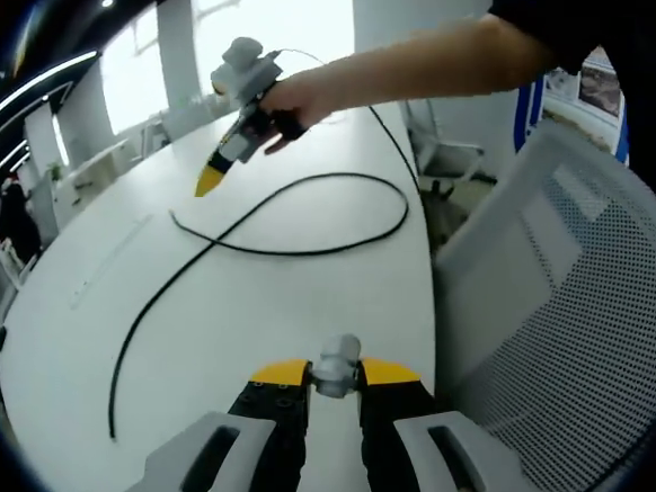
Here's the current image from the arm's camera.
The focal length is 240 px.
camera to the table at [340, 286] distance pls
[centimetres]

27 cm from the camera.

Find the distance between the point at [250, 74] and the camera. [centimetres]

Somewhere near 19 cm.

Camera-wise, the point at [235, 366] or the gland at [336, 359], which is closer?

The gland at [336, 359] is the nearer one.

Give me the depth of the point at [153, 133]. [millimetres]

It's 1526 mm away.

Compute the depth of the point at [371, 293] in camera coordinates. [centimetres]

Approximately 26 cm.

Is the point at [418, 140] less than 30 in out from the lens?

No.

